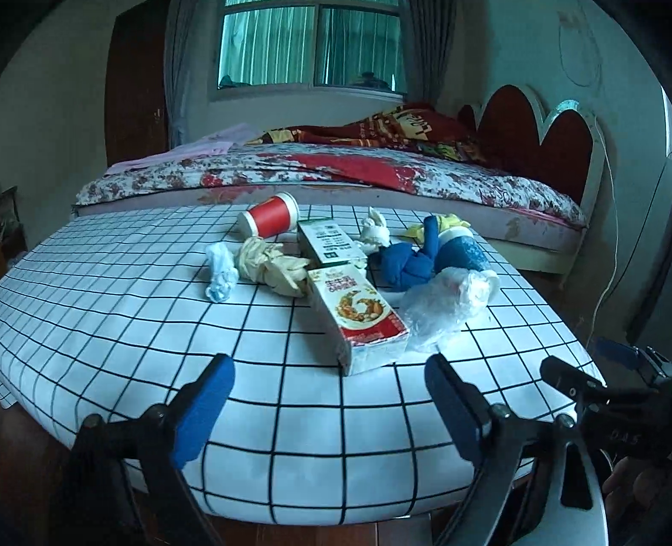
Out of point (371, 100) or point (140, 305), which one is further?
point (371, 100)

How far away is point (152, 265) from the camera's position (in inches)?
12.33

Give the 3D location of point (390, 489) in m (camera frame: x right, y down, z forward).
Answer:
(0.035, 0.131, 0.116)

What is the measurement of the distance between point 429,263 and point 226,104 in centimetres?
209.4

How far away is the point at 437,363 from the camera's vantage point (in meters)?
0.10

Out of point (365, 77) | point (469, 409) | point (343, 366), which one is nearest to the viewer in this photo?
point (469, 409)

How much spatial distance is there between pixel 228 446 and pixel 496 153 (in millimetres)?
1706

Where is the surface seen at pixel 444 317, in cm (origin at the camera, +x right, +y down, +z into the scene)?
(9.6, 3.8, 21.4)

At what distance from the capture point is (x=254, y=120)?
167.6 cm

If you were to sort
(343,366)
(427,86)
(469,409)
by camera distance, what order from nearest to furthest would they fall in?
1. (469,409)
2. (343,366)
3. (427,86)

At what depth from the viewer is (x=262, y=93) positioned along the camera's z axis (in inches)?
63.45

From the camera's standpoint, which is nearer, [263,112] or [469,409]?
[469,409]

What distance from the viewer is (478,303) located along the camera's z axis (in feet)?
0.68

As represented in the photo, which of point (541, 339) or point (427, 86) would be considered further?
point (427, 86)

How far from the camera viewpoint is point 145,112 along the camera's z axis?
4.721 ft

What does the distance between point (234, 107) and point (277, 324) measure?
2.06m

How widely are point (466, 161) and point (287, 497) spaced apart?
1.52 meters

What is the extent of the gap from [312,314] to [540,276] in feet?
3.35

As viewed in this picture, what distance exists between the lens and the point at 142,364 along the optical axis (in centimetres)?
17.2

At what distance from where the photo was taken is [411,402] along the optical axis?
17.0 centimetres

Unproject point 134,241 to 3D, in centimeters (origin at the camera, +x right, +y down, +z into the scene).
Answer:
(-37.3, -6.4, 37.8)

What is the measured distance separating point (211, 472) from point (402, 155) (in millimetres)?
1112

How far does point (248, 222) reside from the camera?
1.173 feet
